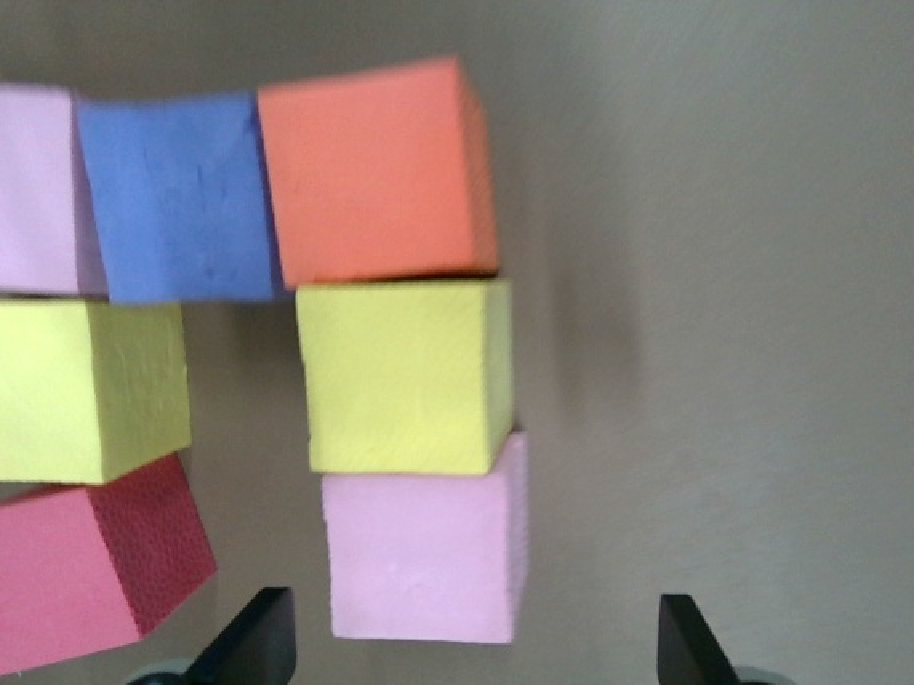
Along the image's vertical axis, the pink block at pixel (101, 560) is displaced from the yellow block at pixel (407, 360) in this direction: down.
From the camera's view, the hand is located, with respect to the yellow block at pixel (407, 360), on the right.
The way the blue-purple block at pixel (176, 168) must go, vertically in the frame, to land at the yellow block at pixel (407, 360) is down.
The vertical direction in the image that takes the gripper away from the orange block at pixel (378, 168) is down.
